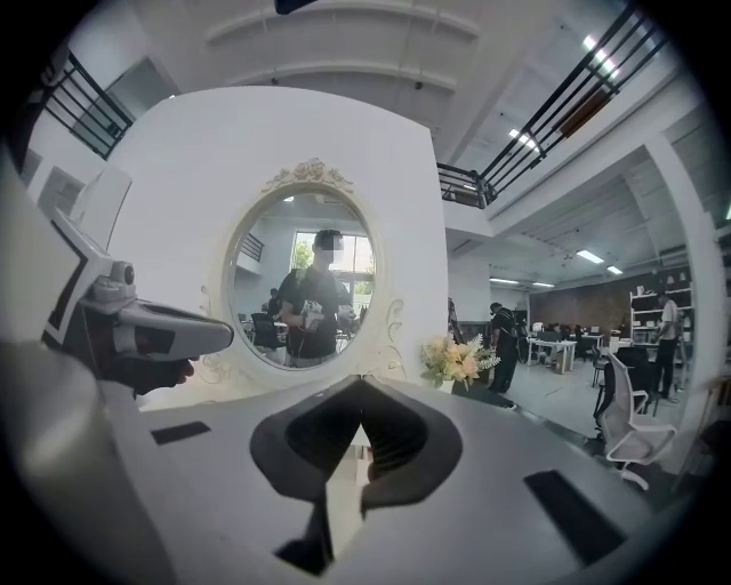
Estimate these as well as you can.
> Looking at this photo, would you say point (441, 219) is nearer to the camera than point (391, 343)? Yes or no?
no
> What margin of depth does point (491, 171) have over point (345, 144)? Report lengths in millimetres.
2058
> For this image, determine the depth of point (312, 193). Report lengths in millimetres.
505
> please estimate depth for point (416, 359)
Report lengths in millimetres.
475
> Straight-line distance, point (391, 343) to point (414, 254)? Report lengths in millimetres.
276
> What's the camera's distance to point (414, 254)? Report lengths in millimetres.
519
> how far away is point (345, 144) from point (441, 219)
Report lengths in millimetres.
452
